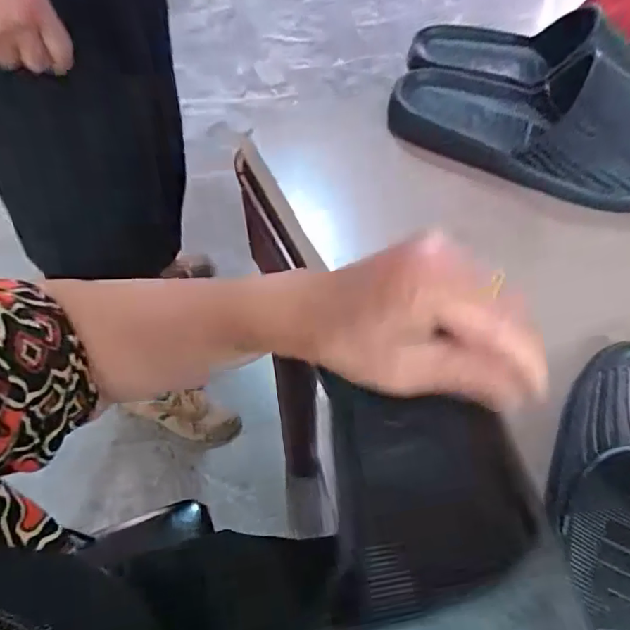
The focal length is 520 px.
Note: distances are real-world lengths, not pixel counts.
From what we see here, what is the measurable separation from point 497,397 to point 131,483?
1060 mm

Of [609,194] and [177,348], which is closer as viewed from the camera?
[177,348]

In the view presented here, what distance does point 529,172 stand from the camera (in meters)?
0.475

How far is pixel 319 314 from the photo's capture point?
24.5cm

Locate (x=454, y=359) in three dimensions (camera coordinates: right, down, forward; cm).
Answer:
(5.9, 2.0, 21.4)

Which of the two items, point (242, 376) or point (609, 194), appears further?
point (242, 376)

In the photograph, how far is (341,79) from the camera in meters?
2.252

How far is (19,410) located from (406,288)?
0.716 feet

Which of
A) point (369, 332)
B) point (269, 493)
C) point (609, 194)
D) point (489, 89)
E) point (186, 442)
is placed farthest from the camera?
point (186, 442)

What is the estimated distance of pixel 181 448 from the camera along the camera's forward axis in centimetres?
119.4

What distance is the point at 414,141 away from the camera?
1.716 feet

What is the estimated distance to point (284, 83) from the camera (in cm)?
223.9

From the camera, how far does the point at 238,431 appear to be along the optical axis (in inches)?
48.04

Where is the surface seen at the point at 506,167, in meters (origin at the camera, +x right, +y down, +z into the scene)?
(0.173, -0.125, 0.484)

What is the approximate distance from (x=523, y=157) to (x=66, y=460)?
104.4cm

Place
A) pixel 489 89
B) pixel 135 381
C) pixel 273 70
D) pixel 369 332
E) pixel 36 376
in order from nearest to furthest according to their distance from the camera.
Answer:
pixel 369 332, pixel 36 376, pixel 135 381, pixel 489 89, pixel 273 70

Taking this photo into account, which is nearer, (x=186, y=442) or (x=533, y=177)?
(x=533, y=177)

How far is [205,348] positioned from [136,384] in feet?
0.252

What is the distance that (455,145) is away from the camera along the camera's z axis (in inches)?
19.75

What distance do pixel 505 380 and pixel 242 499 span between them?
0.996m

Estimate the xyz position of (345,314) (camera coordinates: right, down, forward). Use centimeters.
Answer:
(1.5, 0.2, 23.6)

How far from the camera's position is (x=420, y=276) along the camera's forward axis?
215 mm

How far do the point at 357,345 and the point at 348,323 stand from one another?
10mm
